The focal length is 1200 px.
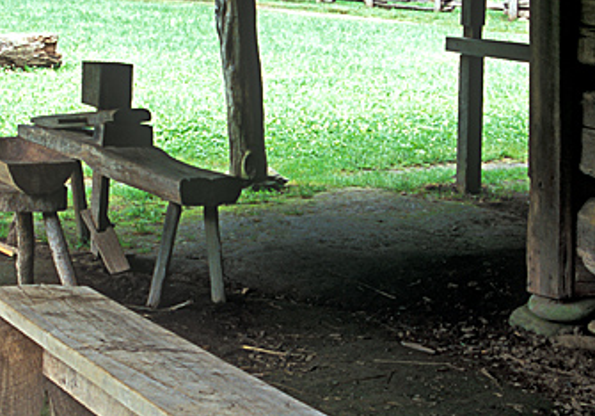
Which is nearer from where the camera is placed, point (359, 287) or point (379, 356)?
point (379, 356)

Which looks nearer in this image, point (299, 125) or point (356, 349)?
point (356, 349)

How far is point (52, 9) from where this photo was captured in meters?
26.2

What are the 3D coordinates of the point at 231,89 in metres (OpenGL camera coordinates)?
(-0.50, 0.90, -9.15)

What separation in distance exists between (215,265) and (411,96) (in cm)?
912

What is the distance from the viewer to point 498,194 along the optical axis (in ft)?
30.3

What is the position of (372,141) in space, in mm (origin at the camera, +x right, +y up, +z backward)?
(723, 651, -11846)

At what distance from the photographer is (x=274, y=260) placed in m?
7.20

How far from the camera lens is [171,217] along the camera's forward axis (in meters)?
6.22

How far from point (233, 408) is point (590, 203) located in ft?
10.4

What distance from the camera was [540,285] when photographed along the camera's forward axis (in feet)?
18.9

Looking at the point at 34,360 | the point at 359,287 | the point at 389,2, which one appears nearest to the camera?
the point at 34,360

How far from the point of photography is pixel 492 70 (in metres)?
19.0

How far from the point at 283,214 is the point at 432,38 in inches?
600

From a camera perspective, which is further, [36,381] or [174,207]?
[174,207]

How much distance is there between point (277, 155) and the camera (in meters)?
11.1

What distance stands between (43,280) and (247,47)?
313 centimetres

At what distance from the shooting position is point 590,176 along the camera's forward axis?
18.7ft

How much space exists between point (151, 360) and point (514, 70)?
54.2 ft

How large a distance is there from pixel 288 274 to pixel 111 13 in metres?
20.0

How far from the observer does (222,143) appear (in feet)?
37.5

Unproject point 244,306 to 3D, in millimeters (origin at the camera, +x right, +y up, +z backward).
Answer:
(-278, -513, -6240)

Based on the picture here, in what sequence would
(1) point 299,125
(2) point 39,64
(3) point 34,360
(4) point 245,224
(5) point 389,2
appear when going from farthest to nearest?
(5) point 389,2 → (2) point 39,64 → (1) point 299,125 → (4) point 245,224 → (3) point 34,360
